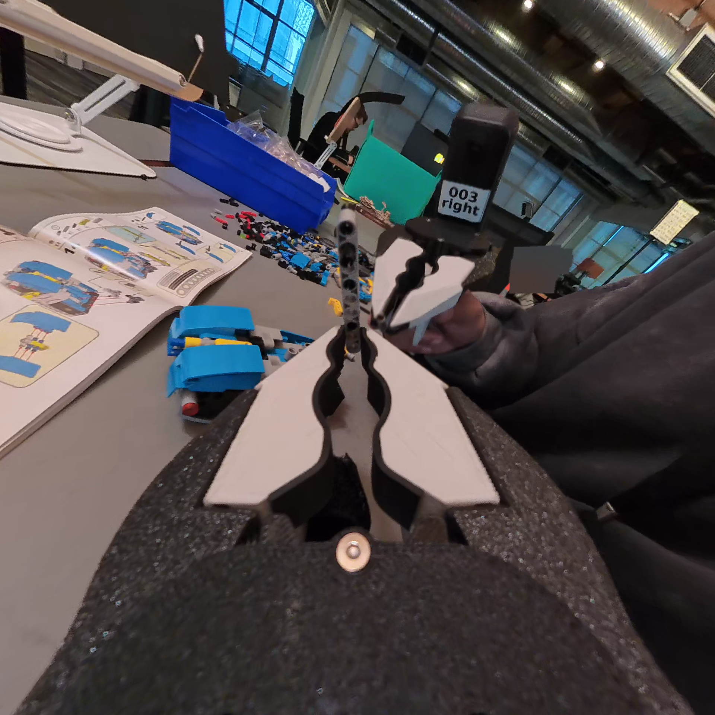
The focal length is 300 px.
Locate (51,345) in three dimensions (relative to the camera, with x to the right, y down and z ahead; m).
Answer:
(-0.180, -0.007, 0.176)

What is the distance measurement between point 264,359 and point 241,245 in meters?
0.300

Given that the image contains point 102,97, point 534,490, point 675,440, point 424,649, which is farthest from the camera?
point 102,97

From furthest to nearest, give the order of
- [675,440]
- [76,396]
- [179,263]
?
[179,263] → [675,440] → [76,396]

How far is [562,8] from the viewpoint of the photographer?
8.560 ft

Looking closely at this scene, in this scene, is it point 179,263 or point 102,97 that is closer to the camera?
point 179,263

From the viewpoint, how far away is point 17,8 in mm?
243

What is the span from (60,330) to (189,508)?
0.197 meters

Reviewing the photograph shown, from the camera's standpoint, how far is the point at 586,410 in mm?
260

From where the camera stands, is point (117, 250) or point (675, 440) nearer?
point (675, 440)

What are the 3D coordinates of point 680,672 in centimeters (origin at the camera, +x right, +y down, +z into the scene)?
(16.0, 15.6, 14.8)

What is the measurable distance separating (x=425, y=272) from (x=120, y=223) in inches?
12.33

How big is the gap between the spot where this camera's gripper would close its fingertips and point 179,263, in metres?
0.243

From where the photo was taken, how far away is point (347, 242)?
10.3cm

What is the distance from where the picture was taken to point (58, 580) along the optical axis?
0.118 meters

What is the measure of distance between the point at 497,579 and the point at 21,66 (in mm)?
2772

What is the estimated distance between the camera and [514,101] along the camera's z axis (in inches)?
181.81

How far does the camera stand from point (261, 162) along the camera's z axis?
529 millimetres

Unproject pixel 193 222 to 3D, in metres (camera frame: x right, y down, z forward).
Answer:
(-0.228, -0.188, 0.416)

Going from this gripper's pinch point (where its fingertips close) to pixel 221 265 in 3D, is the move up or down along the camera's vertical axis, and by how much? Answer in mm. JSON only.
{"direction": "up", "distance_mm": 93}

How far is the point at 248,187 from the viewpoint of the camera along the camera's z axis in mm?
558

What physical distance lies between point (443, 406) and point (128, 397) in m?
0.194

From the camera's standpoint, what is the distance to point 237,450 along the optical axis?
74 mm

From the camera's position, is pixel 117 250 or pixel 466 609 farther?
pixel 117 250

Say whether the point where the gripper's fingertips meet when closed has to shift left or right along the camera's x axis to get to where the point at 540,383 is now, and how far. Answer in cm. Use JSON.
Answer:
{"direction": "right", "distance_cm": 21.5}

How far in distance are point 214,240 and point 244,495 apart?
0.414 m

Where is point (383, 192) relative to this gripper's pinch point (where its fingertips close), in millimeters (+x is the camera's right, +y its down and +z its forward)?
(122, -765, 1262)
